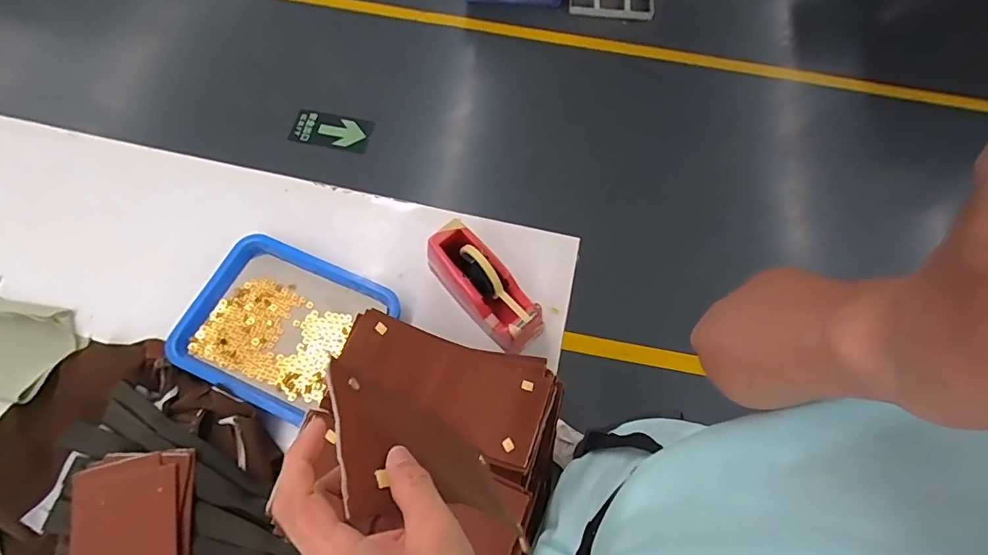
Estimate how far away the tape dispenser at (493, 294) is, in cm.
70.2
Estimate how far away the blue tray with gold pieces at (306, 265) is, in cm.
70.9
